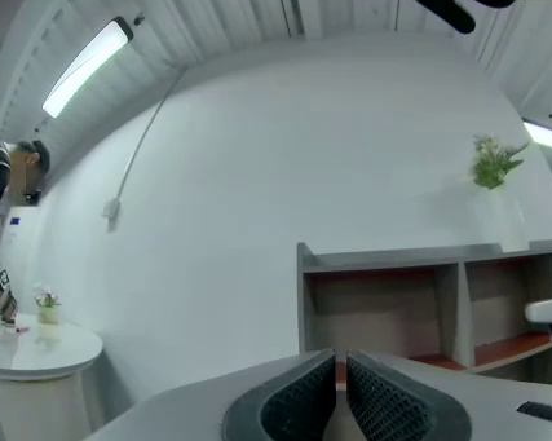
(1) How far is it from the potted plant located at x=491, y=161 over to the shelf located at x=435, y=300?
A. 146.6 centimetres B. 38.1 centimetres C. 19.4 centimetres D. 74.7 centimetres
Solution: B.
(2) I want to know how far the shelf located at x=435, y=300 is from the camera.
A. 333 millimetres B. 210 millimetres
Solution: A.
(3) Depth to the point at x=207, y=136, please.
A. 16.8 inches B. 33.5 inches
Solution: B.
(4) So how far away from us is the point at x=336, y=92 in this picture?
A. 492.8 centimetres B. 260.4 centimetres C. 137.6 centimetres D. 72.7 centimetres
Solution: D.
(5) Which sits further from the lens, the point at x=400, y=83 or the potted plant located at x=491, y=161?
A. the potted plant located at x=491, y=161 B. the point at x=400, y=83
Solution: B.
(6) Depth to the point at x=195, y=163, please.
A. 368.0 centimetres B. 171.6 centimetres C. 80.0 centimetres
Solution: C.
